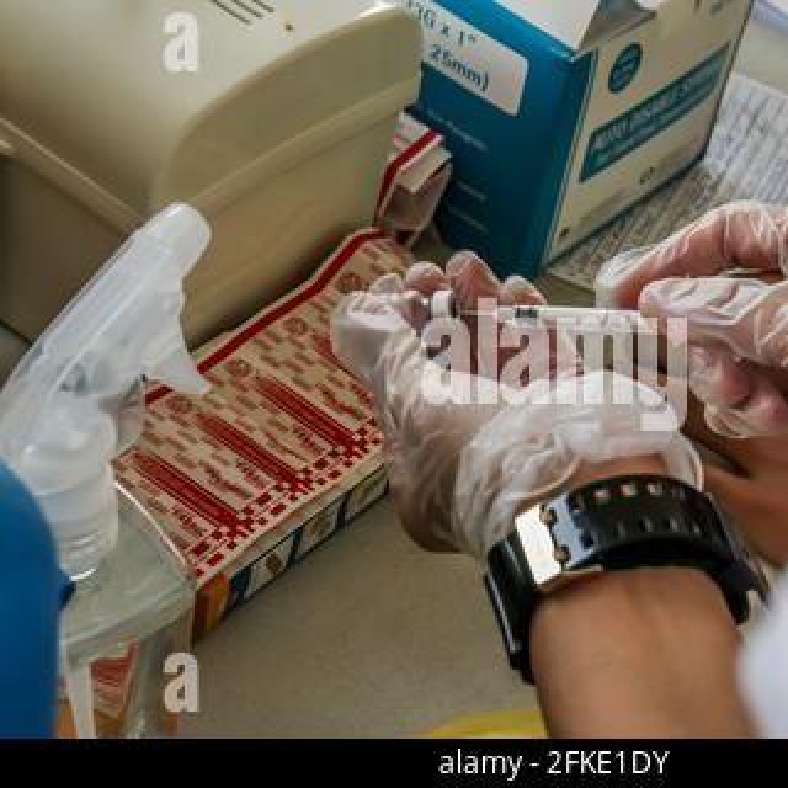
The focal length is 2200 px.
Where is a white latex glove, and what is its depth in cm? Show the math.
Pixel: (486, 439)
Endpoints: (333, 341), (698, 483)
Span in pixels = sqrt((698 - 333)^2 + (483 - 341)^2) = 392 px
Actual span: about 11.5 cm
Distance = focal length * actual span / span in pixels = 2200 * 11.5 / 392 = 64.5 cm
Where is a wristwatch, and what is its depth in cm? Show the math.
Pixel: (614, 547)
Endpoints: (486, 574), (730, 525)
Span in pixels = sqrt((730 - 486)^2 + (574 - 525)^2) = 249 px
Actual span: about 6.8 cm
Distance = focal length * actual span / span in pixels = 2200 * 6.8 / 249 = 60.1 cm
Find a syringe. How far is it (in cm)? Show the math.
Pixel: (545, 316)
Endpoints: (427, 306), (656, 326)
Span in pixels = sqrt((656 - 427)^2 + (326 - 306)^2) = 230 px
Actual span: about 7.1 cm
Distance = focal length * actual span / span in pixels = 2200 * 7.1 / 230 = 67.9 cm
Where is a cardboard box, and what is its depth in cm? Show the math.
Pixel: (264, 442)
Endpoints: (195, 634), (373, 230)
Span in pixels = sqrt((373 - 195)^2 + (634 - 230)^2) = 441 px
Actual span: about 15.2 cm
Distance = focal length * actual span / span in pixels = 2200 * 15.2 / 441 = 75.8 cm
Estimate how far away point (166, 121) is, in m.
0.696
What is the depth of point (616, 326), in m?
0.696
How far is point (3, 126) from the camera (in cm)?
73.1
